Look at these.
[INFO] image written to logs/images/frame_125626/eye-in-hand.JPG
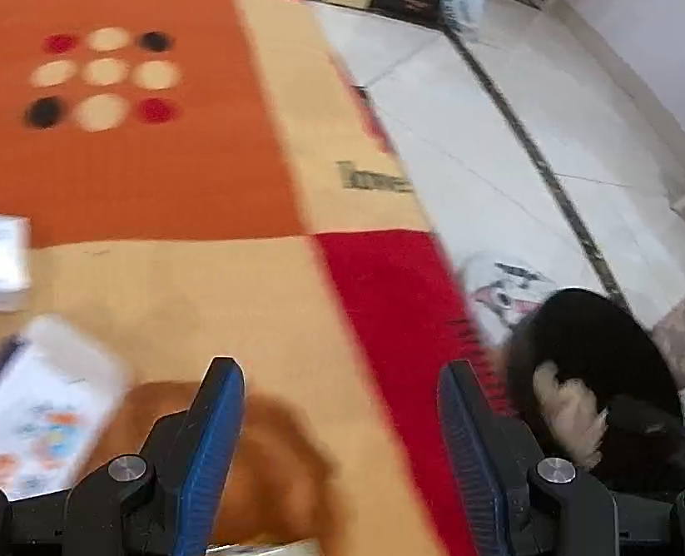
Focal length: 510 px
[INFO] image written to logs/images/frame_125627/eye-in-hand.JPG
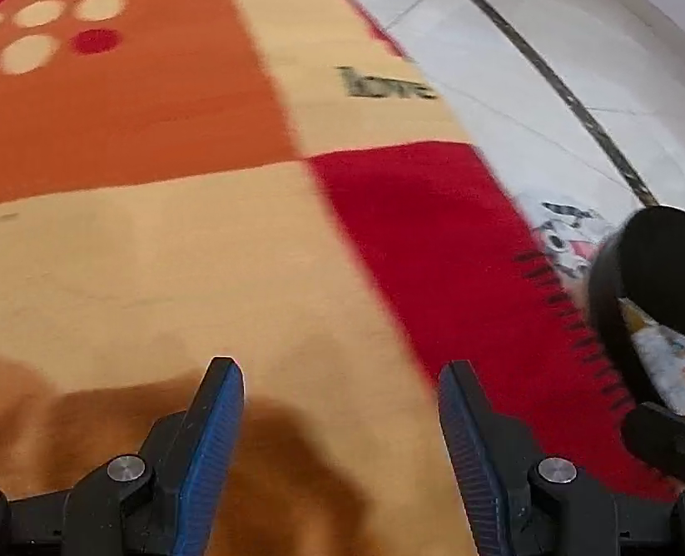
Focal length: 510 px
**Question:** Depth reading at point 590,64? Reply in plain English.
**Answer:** Estimated at 158.2 centimetres.

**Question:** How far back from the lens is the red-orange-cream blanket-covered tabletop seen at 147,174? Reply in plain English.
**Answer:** It's about 19.7 centimetres away.

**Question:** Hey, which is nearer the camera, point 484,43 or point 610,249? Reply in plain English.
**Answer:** Point 610,249, it seems.

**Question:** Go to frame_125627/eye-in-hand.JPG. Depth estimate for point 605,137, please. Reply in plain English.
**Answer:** Estimated at 129.2 centimetres.

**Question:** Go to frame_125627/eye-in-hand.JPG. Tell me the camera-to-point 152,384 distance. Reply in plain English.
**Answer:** Looks like 15.2 centimetres.

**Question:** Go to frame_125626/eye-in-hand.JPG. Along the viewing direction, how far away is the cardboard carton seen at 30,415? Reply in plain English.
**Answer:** The camera is 17.5 centimetres from the cardboard carton seen at 30,415.

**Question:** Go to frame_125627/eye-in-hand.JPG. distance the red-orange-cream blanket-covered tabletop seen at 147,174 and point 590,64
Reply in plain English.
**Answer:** That's roughly 184.2 centimetres.

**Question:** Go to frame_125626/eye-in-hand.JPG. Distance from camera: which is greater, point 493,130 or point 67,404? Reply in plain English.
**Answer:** That's point 493,130.

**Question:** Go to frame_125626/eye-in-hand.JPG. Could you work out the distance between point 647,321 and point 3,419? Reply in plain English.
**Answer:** Straight line: 150.9 centimetres.

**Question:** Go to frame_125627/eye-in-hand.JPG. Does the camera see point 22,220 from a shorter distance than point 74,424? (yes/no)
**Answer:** No.

